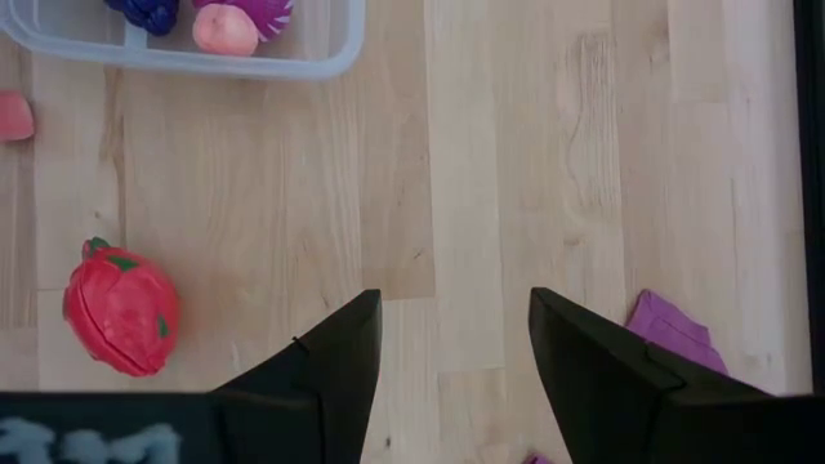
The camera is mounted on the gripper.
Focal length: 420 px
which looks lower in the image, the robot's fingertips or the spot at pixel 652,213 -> the robot's fingertips
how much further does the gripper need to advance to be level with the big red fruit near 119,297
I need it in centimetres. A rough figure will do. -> ~9cm
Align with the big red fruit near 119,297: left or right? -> left
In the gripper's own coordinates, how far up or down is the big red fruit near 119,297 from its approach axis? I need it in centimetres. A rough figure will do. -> 5cm down
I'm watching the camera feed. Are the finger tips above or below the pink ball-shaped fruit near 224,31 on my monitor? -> below
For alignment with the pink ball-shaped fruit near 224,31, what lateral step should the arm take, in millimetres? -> 109mm to the left
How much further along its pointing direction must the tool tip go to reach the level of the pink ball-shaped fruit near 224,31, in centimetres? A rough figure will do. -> ~14cm
